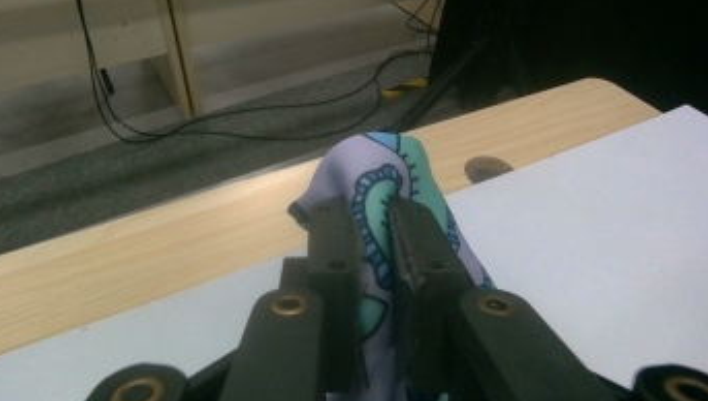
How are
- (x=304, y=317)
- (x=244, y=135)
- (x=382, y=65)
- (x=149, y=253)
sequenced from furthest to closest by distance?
(x=382, y=65), (x=244, y=135), (x=149, y=253), (x=304, y=317)

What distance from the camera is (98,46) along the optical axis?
113.2cm

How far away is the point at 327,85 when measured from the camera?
5.455ft

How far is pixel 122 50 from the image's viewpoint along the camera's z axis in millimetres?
1180

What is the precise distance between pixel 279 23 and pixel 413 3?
0.820 metres

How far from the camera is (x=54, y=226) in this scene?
1.114 metres

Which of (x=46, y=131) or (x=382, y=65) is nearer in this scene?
(x=46, y=131)

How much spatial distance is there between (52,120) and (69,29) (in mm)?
455

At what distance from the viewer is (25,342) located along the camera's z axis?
27.5 cm

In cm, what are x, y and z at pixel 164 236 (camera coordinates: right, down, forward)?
(-15.0, 2.8, 34.3)

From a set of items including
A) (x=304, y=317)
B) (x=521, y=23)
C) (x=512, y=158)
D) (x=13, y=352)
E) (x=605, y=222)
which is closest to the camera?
(x=304, y=317)

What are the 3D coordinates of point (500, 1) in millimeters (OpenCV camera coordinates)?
(404, -552, 1274)

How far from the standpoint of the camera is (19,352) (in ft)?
0.817

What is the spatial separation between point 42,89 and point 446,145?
1.598m

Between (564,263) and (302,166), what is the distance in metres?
0.228

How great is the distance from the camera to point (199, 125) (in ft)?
4.739

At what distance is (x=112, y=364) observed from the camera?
25.0cm

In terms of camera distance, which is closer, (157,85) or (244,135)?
(244,135)

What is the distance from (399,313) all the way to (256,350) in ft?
0.119

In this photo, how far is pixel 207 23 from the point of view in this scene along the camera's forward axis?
1.285 metres

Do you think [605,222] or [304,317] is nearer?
[304,317]

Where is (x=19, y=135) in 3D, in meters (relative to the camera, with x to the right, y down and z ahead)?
(-1.043, -0.203, 1.324)

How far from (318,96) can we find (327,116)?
0.120 m
